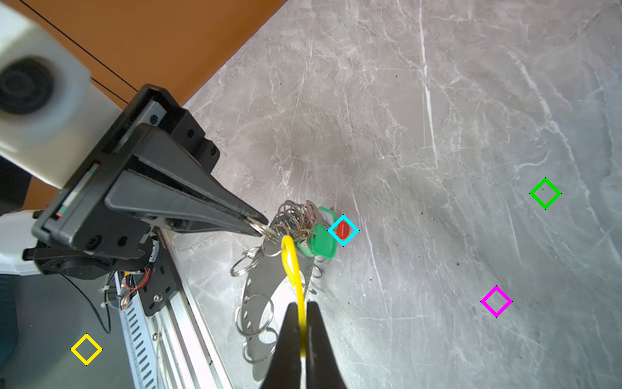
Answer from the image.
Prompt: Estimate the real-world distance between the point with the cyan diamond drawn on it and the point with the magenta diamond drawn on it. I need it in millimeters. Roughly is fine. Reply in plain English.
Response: Close to 171mm.

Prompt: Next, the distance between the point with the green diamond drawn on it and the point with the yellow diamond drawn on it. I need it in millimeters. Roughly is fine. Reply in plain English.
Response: Close to 700mm.

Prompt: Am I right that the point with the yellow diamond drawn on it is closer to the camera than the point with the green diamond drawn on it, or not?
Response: No

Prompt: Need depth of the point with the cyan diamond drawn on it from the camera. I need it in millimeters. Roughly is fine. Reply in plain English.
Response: About 293mm from the camera.

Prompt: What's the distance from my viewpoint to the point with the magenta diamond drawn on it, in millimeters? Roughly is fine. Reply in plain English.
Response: Close to 228mm.

